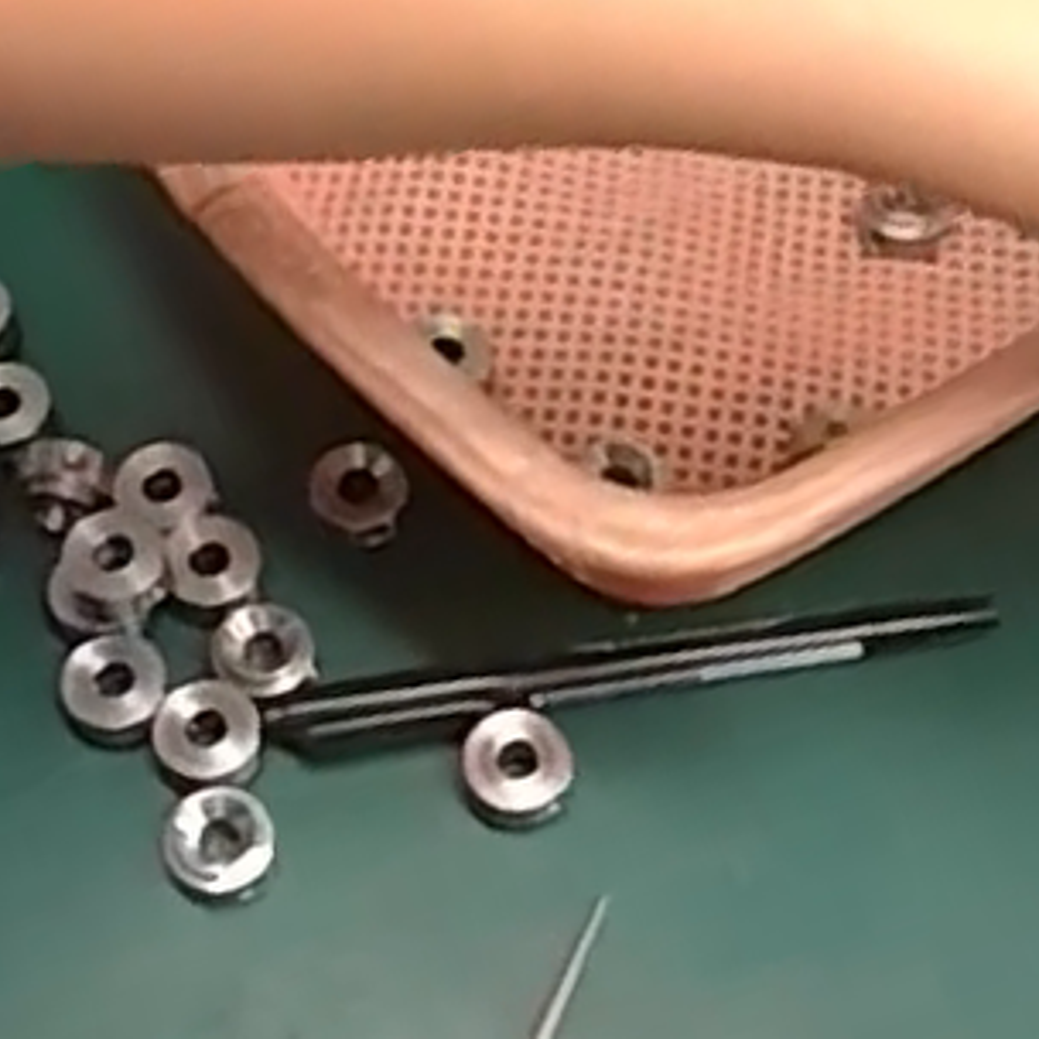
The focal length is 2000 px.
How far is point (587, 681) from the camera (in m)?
0.37
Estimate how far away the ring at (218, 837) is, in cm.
36.2
